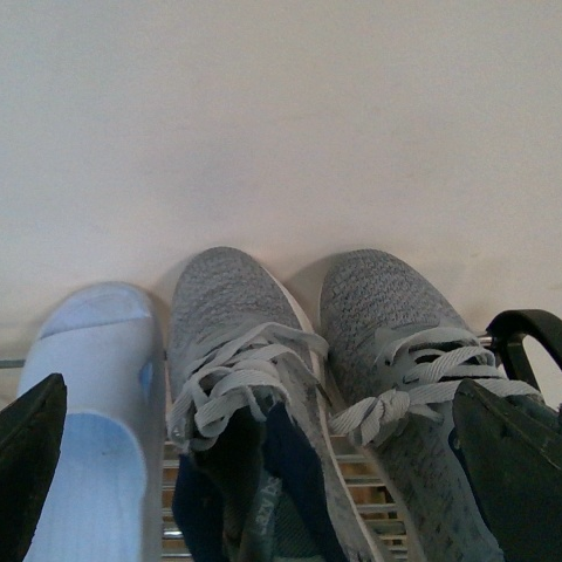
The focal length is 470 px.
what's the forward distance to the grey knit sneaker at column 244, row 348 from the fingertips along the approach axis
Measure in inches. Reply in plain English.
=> 4 inches.
